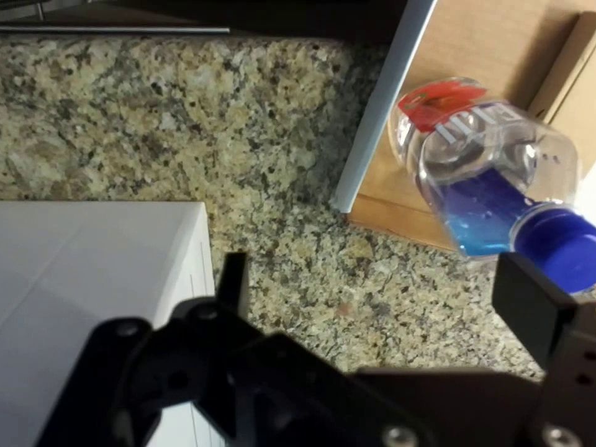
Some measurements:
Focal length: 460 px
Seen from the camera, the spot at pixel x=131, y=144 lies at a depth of 33.2 cm.
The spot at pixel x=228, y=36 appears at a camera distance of 30.5 cm.
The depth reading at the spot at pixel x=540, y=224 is 18.0 cm.
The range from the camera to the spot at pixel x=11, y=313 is 23.2 cm.
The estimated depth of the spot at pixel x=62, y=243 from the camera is 29.6 cm.
